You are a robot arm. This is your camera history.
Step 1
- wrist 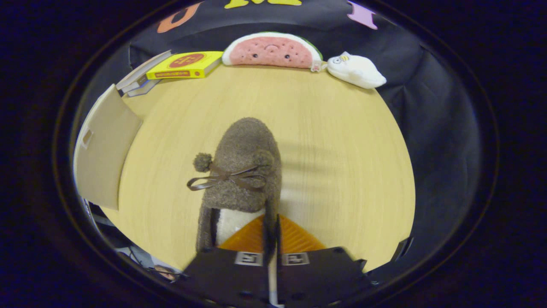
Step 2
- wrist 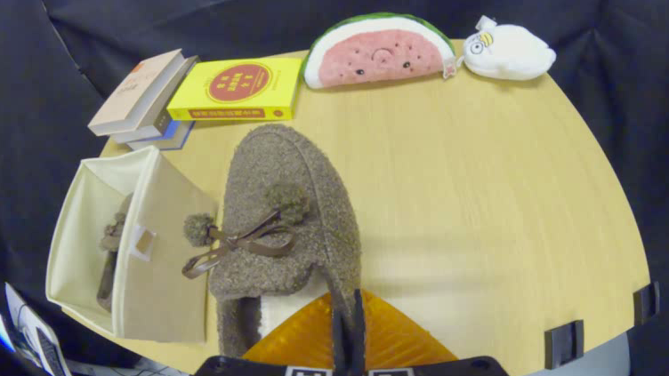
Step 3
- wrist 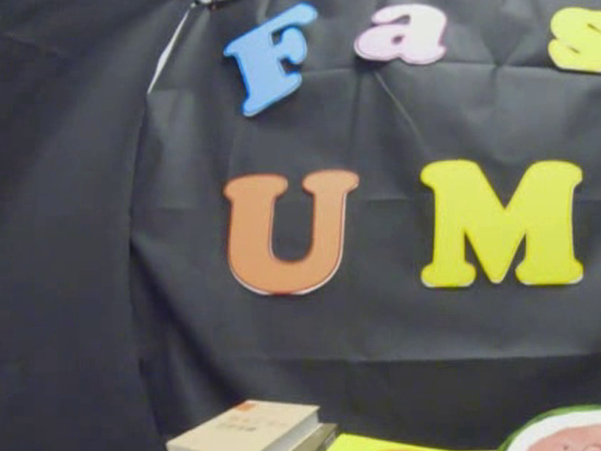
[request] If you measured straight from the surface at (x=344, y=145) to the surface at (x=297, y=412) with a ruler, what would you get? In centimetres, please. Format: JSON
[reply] {"estimate_cm": 68.8}
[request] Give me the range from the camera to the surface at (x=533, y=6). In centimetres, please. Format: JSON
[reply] {"estimate_cm": 97.8}
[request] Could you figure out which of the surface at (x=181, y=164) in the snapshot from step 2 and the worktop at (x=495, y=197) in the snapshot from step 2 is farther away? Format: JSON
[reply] {"estimate": "surface at (x=181, y=164) in the snapshot from step 2"}
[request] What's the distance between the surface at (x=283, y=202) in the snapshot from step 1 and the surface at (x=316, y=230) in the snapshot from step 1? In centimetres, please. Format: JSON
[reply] {"estimate_cm": 6.9}
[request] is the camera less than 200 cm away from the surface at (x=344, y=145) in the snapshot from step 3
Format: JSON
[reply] {"estimate": true}
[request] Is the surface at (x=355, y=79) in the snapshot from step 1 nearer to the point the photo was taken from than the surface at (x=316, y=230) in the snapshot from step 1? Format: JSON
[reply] {"estimate": false}
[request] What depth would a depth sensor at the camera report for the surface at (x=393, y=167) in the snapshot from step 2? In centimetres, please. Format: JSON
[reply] {"estimate_cm": 43.3}
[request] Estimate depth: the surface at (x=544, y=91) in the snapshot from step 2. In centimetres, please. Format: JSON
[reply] {"estimate_cm": 47.8}
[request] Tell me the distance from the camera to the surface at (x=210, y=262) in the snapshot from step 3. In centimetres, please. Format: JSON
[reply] {"estimate_cm": 115.4}
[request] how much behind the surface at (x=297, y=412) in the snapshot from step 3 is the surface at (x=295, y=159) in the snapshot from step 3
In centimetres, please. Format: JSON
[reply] {"estimate_cm": 37.2}
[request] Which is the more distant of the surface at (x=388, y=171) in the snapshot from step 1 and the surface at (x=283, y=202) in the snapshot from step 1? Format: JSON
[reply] {"estimate": "surface at (x=388, y=171) in the snapshot from step 1"}
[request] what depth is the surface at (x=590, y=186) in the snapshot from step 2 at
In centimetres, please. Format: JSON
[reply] {"estimate_cm": 34.4}
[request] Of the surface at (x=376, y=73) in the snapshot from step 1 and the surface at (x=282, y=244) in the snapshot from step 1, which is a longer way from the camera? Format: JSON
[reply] {"estimate": "surface at (x=376, y=73) in the snapshot from step 1"}
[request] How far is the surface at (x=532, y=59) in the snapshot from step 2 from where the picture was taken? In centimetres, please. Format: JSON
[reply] {"estimate_cm": 40.8}
